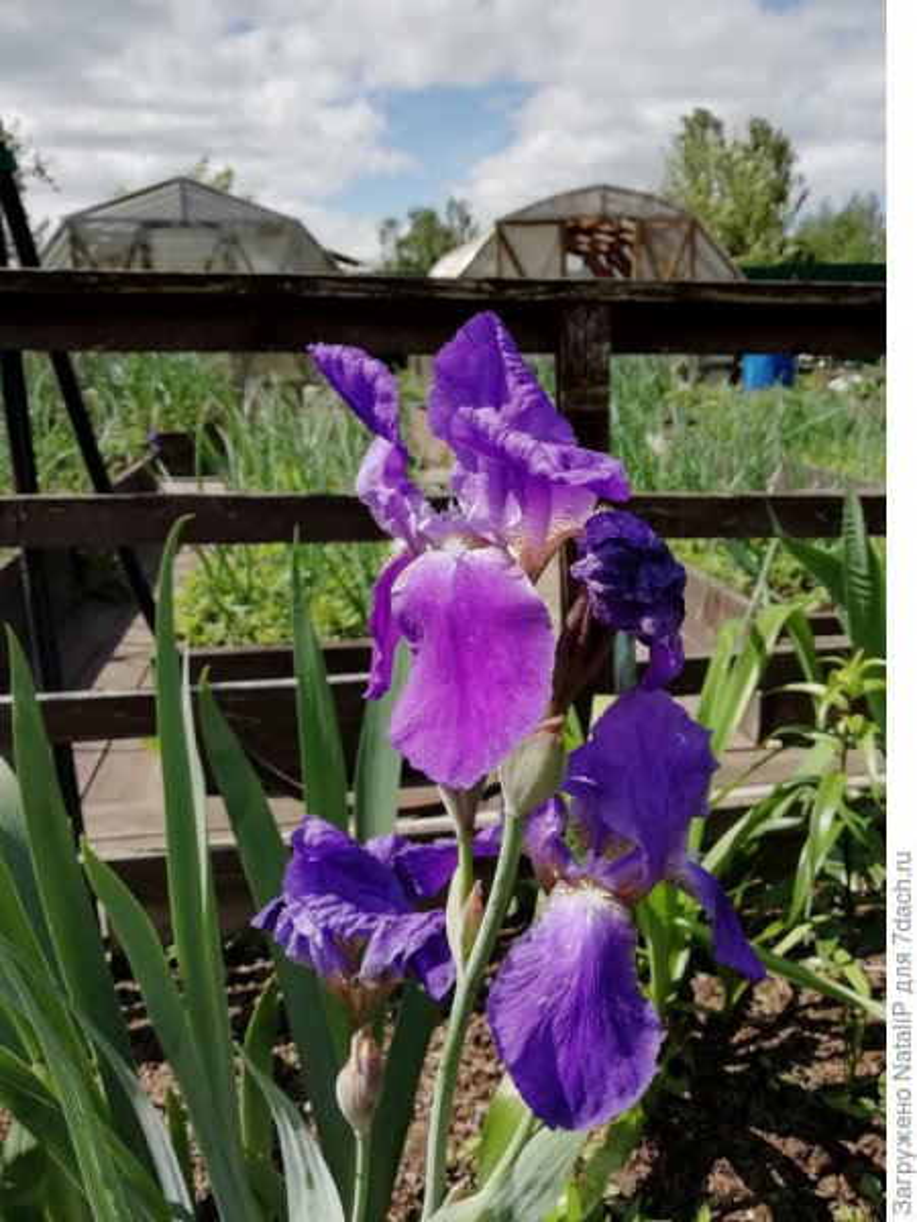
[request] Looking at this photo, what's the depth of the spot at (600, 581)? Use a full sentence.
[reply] The range from the camera to the spot at (600, 581) is 76.2 cm.
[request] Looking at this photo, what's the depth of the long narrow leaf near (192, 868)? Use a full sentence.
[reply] The range from the camera to the long narrow leaf near (192, 868) is 96.9 cm.
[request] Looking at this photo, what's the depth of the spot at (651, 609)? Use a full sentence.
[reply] The range from the camera to the spot at (651, 609) is 76.3 cm.
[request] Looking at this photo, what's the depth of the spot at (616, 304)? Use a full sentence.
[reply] The range from the camera to the spot at (616, 304) is 139.2 cm.
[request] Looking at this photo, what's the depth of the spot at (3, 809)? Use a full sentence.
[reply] The range from the camera to the spot at (3, 809) is 101.3 cm.
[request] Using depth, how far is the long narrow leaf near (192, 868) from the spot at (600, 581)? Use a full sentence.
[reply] In the real scene, the long narrow leaf near (192, 868) and the spot at (600, 581) are separated by 36.3 cm, point to point.
